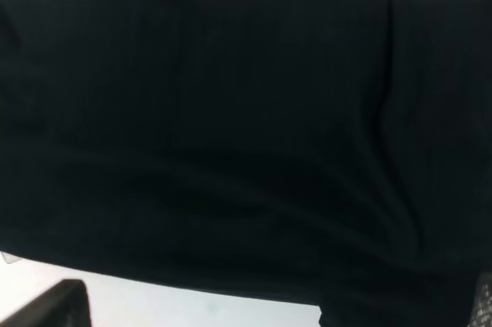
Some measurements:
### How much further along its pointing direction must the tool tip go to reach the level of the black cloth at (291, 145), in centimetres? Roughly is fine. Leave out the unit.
24

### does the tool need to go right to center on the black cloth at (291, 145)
yep

